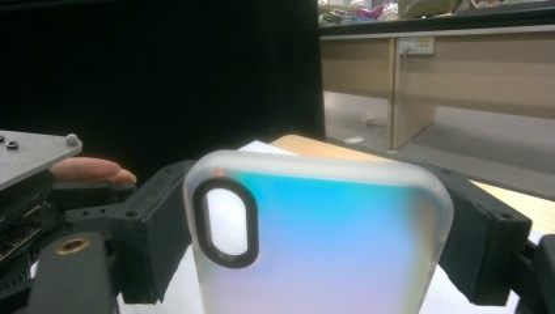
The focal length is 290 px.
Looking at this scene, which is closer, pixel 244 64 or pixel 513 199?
pixel 513 199

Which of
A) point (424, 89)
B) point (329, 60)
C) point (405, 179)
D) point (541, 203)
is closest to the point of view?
point (405, 179)

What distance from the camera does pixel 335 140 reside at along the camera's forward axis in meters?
2.026

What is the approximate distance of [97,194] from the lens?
202mm

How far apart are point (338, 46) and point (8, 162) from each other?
1.809m

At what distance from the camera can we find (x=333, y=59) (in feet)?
5.940

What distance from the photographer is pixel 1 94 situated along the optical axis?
0.798 metres

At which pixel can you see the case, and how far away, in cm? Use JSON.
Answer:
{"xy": [314, 249], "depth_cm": 8.2}

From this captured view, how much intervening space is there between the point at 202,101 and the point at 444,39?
116.9 cm

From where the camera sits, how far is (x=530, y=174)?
1392mm

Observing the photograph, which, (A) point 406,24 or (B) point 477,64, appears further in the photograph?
(B) point 477,64

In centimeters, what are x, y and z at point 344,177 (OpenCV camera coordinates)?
(1.7, 0.5, 7.3)

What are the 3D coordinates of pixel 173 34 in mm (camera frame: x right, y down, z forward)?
(-420, -494, 1140)

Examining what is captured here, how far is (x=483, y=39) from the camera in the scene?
4.047 feet

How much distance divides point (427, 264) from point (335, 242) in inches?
1.06

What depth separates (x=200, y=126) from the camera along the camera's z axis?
130.3cm

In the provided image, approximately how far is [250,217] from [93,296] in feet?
0.127

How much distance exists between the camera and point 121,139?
1.049 m
